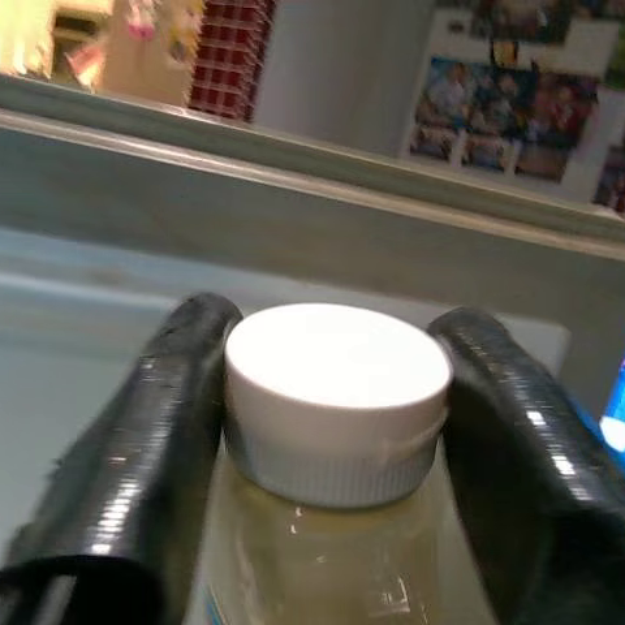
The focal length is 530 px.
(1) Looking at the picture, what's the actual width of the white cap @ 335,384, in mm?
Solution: Around 31 millimetres across.
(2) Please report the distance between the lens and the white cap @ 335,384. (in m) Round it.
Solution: 0.07 metres, roughly.
